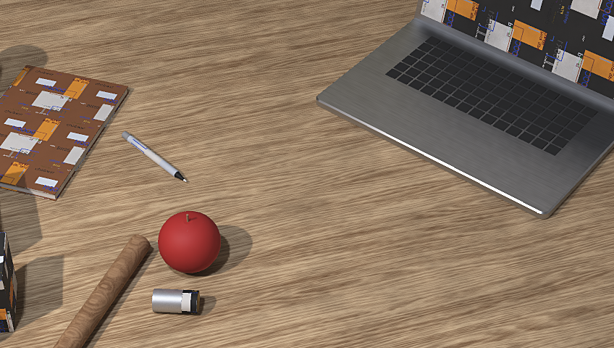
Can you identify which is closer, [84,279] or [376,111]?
[84,279]

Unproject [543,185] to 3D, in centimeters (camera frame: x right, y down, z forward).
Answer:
(29.0, 1.5, 153.1)

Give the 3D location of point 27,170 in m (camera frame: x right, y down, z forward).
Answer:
(-0.346, -0.005, 1.546)

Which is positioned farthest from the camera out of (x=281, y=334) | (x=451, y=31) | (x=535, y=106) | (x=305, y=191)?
(x=451, y=31)

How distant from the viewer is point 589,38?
163.4 cm

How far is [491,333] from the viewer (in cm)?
137.3

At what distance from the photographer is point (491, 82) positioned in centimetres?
168.1

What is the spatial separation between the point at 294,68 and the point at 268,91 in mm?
61

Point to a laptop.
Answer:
(493,93)

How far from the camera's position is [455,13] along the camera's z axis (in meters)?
1.75

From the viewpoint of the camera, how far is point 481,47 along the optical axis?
1738 millimetres

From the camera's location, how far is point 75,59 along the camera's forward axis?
1732 millimetres

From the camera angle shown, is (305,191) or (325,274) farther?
(305,191)

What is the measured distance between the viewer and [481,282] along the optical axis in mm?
1429

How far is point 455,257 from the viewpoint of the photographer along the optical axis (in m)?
1.46

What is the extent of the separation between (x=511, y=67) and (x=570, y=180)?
0.23 m

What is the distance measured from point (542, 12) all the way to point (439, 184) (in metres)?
0.29

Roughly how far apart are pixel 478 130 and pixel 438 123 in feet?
0.17

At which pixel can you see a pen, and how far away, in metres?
(152, 155), 1.572 metres
